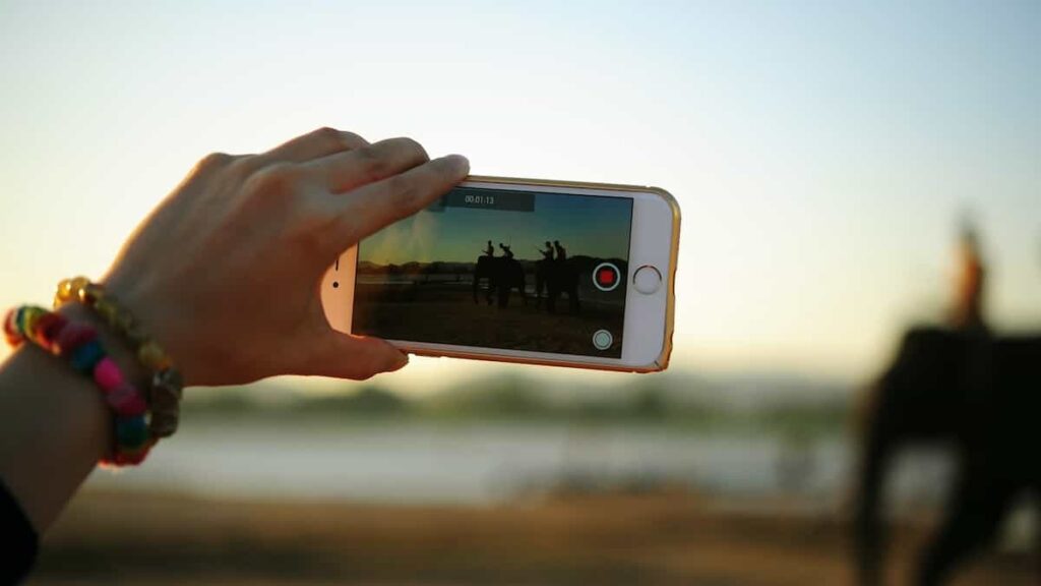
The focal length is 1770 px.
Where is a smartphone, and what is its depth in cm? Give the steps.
Position in the image: (518, 276)
Opposite edges: (321, 285), (675, 269)
Size in pixels = sqrt((675 - 321)^2 + (285 - 269)^2) = 354 px
Actual size ≈ 15.2 cm
Distance from the camera = focal length * actual size / size in pixels = 1770 * 15.2 / 354 = 76.0 cm
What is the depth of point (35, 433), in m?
0.490
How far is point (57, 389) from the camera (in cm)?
50.2
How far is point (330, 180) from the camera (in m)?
0.582
